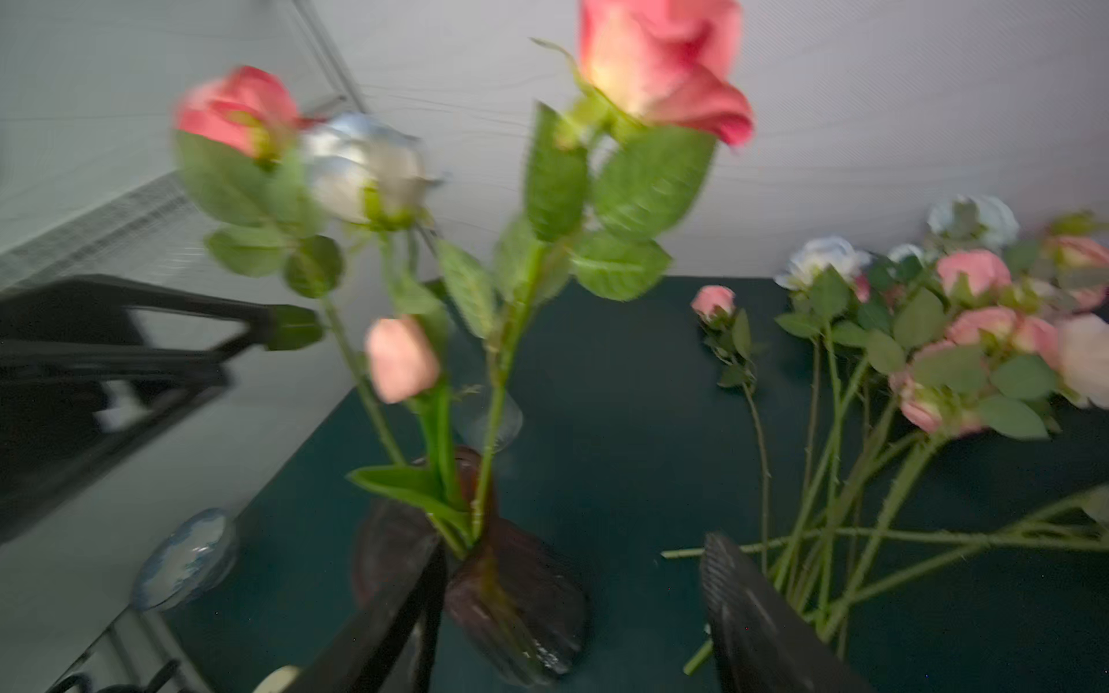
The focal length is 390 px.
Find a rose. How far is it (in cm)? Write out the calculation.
Position in the image: (656, 51)
Edge pixels: (581, 73), (728, 73)
Span in pixels = 728 − 581 = 147 px
Actual span ≈ 5.4 cm
Depth = focal length × actual span ÷ span in pixels = 390 × 5.4 ÷ 147 = 14.3 cm
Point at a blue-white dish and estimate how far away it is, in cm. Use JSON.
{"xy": [190, 561], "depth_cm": 54.1}
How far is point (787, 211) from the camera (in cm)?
55.4
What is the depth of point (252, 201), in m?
0.235
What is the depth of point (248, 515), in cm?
59.8
